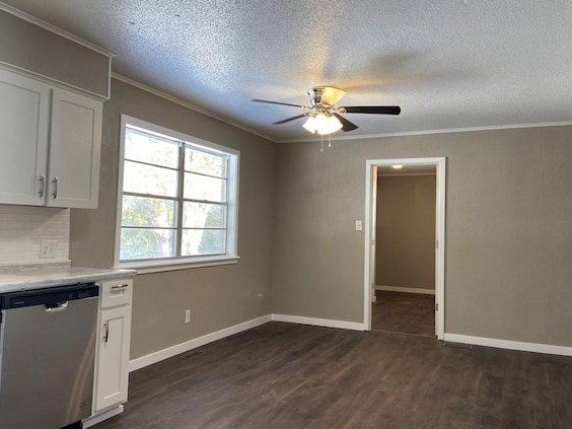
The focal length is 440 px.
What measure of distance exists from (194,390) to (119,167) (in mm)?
1859

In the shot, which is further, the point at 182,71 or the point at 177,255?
the point at 177,255

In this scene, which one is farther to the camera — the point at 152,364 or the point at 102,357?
the point at 152,364

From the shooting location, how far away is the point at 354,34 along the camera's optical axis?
2686 mm

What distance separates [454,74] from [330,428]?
8.71 ft

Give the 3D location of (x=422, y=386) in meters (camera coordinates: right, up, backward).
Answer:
(1.09, -1.38, -3.57)

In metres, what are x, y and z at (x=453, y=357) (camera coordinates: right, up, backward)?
(1.67, -1.42, -4.44)

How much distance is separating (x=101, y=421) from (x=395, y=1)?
298 centimetres

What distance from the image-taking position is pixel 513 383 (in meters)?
3.71

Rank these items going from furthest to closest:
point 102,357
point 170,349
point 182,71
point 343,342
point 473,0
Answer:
point 343,342
point 170,349
point 182,71
point 102,357
point 473,0

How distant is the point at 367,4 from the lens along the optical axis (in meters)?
2.31

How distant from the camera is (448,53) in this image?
293 centimetres

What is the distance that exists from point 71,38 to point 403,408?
336cm

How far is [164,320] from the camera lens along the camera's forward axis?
13.4 ft

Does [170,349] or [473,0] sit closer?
[473,0]

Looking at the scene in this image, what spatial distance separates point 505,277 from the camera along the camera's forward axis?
4880mm

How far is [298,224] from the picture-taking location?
5.96 meters

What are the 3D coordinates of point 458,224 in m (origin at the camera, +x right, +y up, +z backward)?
(1.99, -0.12, -5.11)

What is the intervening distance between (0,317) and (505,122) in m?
4.81

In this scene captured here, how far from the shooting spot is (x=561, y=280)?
4.65 metres

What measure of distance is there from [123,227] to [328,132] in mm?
1924

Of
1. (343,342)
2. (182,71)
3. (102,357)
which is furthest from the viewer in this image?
(343,342)

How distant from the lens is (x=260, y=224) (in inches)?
227
